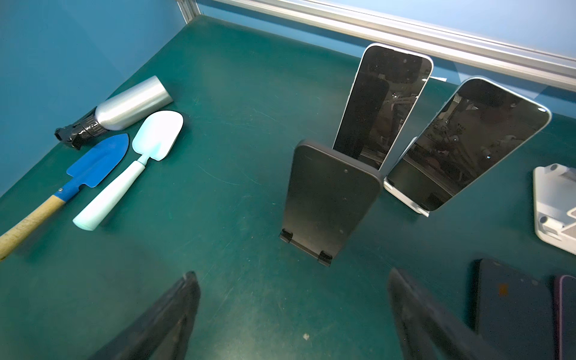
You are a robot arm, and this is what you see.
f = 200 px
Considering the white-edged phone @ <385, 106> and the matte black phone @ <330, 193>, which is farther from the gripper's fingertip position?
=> The white-edged phone.
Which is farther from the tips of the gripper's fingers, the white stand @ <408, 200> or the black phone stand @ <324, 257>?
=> The white stand.
